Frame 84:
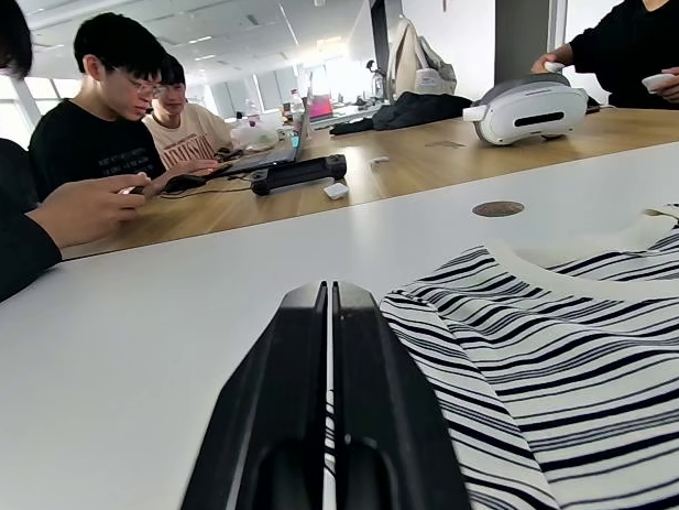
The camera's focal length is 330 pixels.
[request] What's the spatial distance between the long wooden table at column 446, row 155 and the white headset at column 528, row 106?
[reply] 15.4 cm.
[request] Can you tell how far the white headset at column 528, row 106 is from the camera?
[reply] 59.4 cm.
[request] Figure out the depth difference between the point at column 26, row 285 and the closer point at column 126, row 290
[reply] 7.3 cm.
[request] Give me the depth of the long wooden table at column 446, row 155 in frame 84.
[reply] 62.5 cm.
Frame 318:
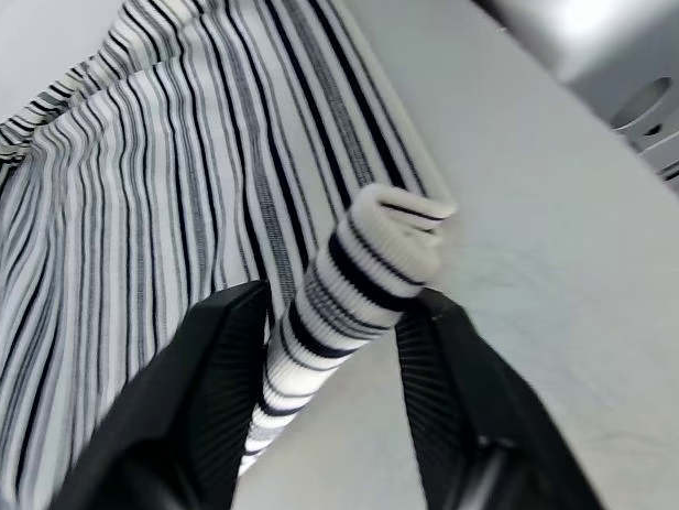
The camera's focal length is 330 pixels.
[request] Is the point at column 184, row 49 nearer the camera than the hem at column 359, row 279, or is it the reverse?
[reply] The hem at column 359, row 279.
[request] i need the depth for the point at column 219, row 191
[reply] 17.4 cm.
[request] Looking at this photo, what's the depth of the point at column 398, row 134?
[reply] 14.1 cm.
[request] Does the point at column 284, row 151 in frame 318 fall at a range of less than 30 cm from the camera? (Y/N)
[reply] Y.
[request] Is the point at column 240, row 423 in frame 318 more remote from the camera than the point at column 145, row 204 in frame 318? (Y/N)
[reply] N.
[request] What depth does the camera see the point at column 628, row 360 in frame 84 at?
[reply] 15.6 cm.
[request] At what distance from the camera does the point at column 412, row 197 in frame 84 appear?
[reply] 45.1 cm.
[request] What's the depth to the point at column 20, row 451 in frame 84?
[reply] 17.4 cm.
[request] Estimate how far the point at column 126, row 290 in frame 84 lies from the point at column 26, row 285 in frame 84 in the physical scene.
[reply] 18.8 cm.
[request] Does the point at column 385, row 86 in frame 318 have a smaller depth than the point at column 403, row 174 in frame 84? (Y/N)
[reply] Y.
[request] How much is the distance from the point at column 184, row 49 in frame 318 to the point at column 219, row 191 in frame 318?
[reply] 11.7 cm.
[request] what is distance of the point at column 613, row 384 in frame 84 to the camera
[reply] 14.7 cm.
